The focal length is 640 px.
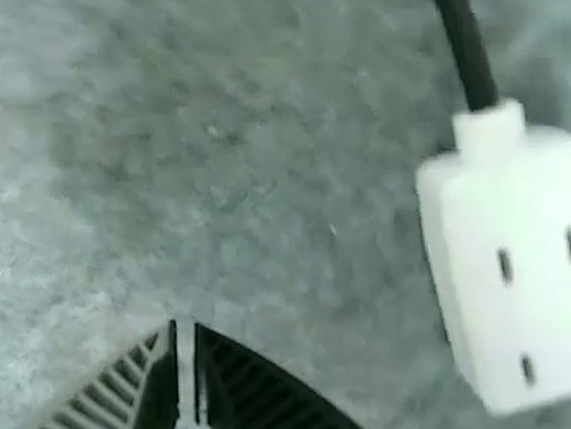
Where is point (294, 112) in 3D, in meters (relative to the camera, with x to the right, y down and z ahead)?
(0.002, -0.021, 0.132)

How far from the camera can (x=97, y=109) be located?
129 millimetres

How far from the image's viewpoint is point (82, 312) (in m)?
0.144

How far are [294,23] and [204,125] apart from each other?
0.087 feet

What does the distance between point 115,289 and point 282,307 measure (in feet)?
0.126

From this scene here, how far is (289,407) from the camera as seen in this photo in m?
0.101

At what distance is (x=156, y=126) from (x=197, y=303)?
0.041 metres

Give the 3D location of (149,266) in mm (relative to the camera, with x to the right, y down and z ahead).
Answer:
(-30, 12, 141)

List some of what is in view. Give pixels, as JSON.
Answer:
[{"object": "outlet socket", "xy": [526, 272]}]

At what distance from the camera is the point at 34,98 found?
0.128 meters

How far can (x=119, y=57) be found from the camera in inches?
4.98

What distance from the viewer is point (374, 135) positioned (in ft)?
0.443

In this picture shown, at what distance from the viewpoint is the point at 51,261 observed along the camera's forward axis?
140 millimetres

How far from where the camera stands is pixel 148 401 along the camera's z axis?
0.337 ft

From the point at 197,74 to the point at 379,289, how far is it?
6.2 centimetres
